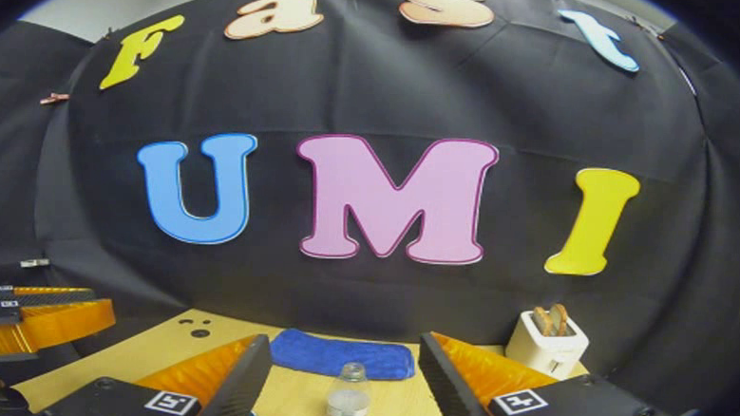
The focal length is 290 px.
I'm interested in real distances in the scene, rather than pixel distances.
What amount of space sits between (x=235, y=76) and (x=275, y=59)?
104mm

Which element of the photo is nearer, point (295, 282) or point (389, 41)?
point (389, 41)

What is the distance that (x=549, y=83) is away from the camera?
451 mm

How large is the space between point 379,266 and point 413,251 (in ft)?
0.27

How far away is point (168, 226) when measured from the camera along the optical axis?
61.1cm

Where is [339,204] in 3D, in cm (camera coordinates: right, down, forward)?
(-6.0, -0.8, 57.1)

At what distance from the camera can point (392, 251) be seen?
589mm

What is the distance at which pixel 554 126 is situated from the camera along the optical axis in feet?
1.57

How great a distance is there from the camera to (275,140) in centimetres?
55.2

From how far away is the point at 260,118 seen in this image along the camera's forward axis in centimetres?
54.4

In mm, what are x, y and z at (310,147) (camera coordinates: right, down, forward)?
(-114, -137, 546)

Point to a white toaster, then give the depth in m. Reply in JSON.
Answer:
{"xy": [546, 344], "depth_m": 0.435}

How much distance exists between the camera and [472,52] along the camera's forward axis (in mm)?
464

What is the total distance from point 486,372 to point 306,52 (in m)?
0.63

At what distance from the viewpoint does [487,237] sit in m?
0.56

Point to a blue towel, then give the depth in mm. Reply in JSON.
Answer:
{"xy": [344, 356], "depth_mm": 593}

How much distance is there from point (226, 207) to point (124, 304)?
1.751ft
